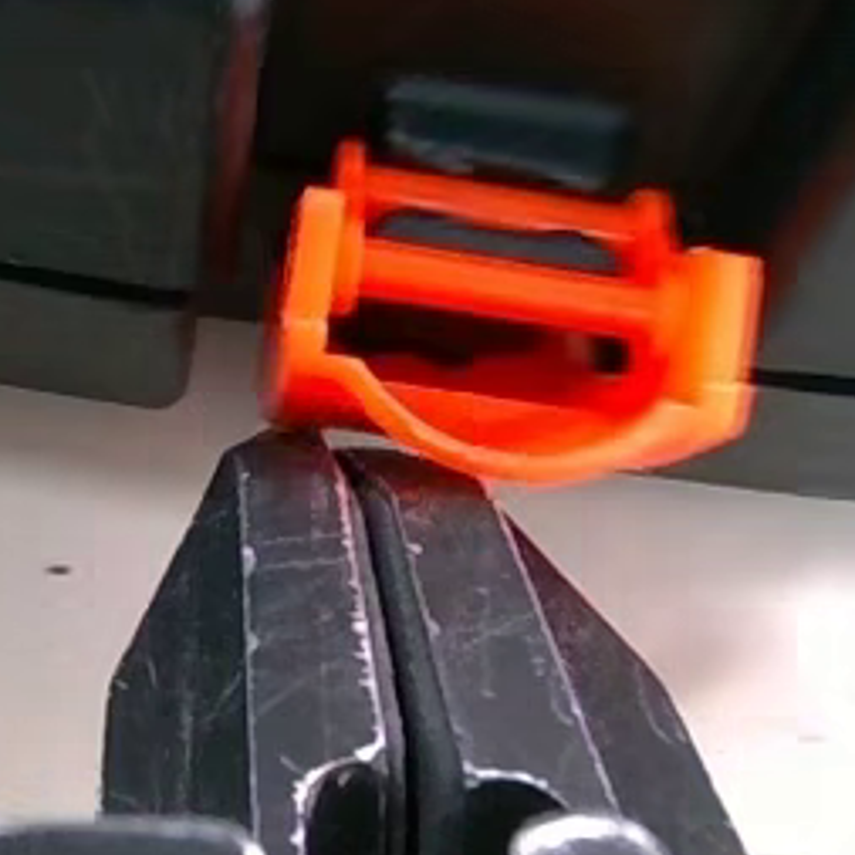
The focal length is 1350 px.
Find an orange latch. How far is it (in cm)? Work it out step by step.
Pixel: (522, 302)
Edge pixels: (278, 289), (752, 366)
Size in the image = sqrt((752 - 278)^2 + (366 - 289)^2) = 480 px
Real size: about 2.9 cm
Distance = focal length * real size / size in the image = 1350 * 2.9 / 480 = 8.2 cm
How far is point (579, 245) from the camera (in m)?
0.08
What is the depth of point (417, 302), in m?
0.08
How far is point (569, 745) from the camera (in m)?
0.06
